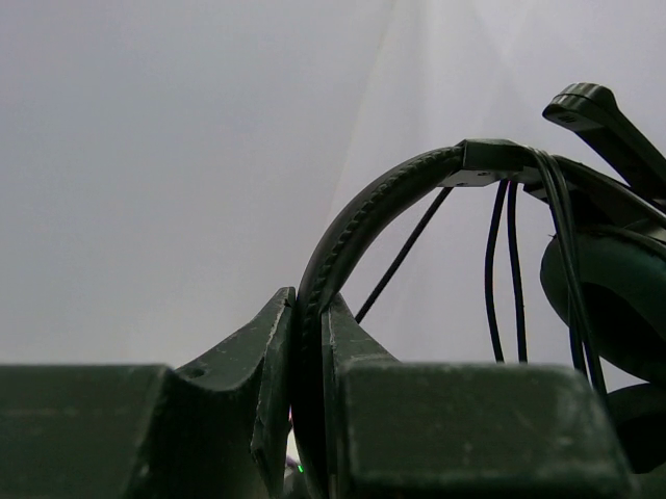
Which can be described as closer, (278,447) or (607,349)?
(278,447)

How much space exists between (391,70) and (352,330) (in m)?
0.797

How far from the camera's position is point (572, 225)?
0.137 metres

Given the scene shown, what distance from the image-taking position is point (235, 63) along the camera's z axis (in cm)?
60.7

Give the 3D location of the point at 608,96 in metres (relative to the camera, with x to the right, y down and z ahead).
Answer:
(0.091, -0.050, 0.129)

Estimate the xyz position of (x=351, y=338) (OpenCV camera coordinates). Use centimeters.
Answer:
(0.6, 2.0, 9.8)

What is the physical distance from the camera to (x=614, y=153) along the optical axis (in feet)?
0.471

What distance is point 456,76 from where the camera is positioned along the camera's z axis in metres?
0.712

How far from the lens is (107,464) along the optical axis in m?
0.031

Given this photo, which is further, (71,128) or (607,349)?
(71,128)

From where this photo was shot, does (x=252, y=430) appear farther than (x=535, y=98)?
No

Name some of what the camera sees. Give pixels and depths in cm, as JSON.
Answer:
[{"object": "earcup", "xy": [614, 301], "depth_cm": 15.4}, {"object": "arched headband", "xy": [359, 224], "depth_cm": 12.6}]

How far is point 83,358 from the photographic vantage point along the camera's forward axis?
0.649 m

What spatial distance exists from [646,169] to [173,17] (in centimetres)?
55.9

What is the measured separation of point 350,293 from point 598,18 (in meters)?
0.636

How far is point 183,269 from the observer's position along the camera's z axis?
2.336ft

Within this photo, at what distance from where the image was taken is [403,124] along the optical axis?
0.790 m

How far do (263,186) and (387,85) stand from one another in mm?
319
